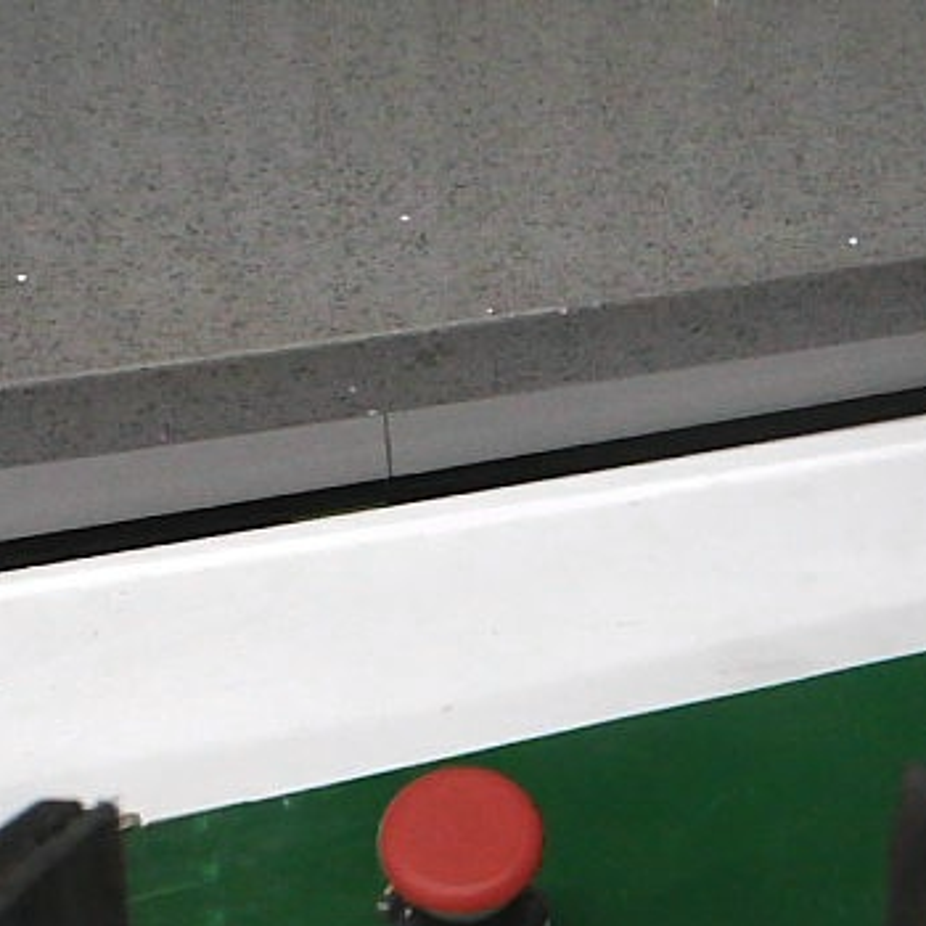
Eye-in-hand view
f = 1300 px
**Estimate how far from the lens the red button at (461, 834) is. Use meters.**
Approximately 0.30 m

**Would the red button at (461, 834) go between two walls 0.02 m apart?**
Nope

